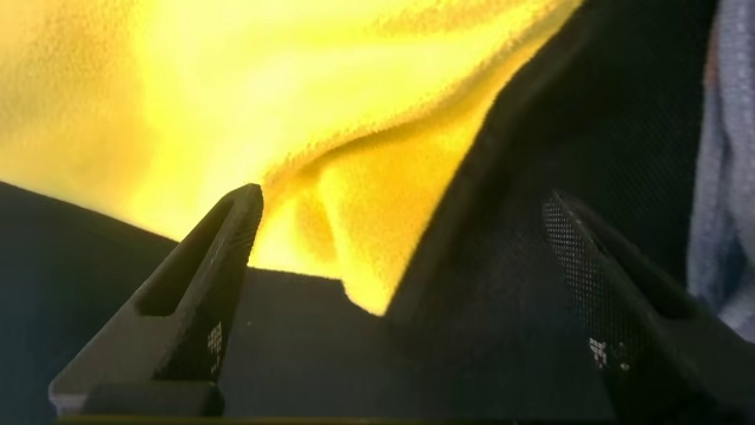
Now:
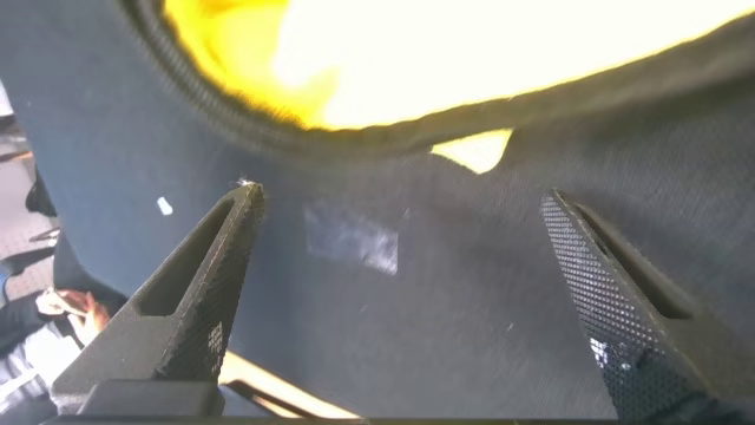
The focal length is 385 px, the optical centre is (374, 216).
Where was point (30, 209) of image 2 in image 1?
out of view
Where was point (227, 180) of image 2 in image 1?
hidden
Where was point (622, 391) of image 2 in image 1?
on the gripper
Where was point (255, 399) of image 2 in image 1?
out of view
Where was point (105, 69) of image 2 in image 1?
out of view
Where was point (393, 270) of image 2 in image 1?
out of view
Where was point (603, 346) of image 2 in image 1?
on the gripper
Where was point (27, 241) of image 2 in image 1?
out of view
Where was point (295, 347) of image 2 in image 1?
out of view
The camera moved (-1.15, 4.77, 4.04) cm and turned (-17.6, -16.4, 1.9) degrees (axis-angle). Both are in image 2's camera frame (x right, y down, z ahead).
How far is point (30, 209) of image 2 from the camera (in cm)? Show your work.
Match in image 1: out of view, so can't triangulate
Estimated depth ≈ 181.9 cm
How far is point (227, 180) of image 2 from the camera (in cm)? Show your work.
Match in image 1: hidden, so can't triangulate
Estimated depth ≈ 24.3 cm
